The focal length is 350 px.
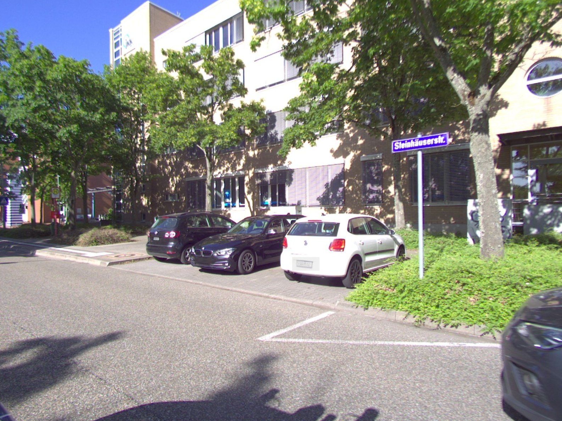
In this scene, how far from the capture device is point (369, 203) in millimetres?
18733

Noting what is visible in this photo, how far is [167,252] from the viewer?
10.2 metres

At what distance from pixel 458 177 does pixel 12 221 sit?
210 ft

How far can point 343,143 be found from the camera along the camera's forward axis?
1970 cm

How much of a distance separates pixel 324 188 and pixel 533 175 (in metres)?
10.3

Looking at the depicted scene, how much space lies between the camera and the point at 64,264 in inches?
477

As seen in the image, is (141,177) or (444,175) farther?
(141,177)

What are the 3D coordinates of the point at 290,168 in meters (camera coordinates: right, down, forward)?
(0.56, -2.50, 21.57)

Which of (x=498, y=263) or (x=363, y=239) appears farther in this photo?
(x=363, y=239)

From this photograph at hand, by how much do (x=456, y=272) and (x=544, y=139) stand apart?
12237 millimetres

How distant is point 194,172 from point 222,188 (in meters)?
3.47

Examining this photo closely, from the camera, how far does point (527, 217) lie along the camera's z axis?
1355 cm

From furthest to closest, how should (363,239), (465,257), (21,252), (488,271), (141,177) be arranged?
1. (141,177)
2. (21,252)
3. (363,239)
4. (465,257)
5. (488,271)

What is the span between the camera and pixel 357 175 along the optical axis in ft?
63.0

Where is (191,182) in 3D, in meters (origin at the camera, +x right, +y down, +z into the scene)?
(-7.16, -2.16, 27.84)

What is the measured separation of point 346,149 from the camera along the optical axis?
19.6 metres

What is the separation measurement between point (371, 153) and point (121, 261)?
43.1 feet

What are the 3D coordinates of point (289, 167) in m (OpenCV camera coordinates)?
(0.47, -2.58, 21.68)

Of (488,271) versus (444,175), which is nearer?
(488,271)

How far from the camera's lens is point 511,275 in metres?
5.17

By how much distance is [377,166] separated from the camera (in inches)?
724

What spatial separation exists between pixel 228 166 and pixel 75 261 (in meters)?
14.3

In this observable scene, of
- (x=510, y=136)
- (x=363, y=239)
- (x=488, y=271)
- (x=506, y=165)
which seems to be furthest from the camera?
(x=506, y=165)
